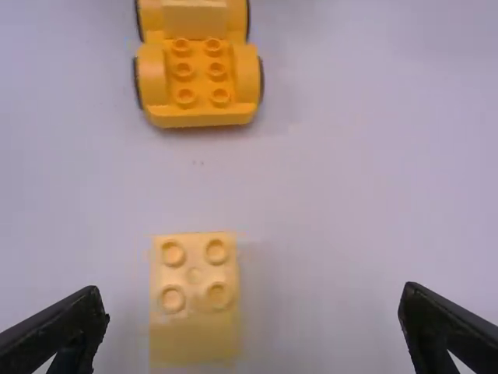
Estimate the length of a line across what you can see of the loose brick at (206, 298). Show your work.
Physical size ≈ 3.1 cm
Opposite edges: (150, 300), (239, 297)
Apparent size = √((239 − 150)² + (300 − 297)²) = 89 px
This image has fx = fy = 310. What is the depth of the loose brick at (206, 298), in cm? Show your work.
Distance = focal length × physical size ÷ apparent size = 310 × 3.1 ÷ 89 = 10.8 cm
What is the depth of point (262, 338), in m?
0.124
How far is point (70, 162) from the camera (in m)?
0.144
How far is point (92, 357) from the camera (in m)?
0.089
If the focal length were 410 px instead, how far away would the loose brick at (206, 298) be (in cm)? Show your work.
Distance = focal length × physical size ÷ apparent size = 410 × 3.1 ÷ 89 = 14.3 cm
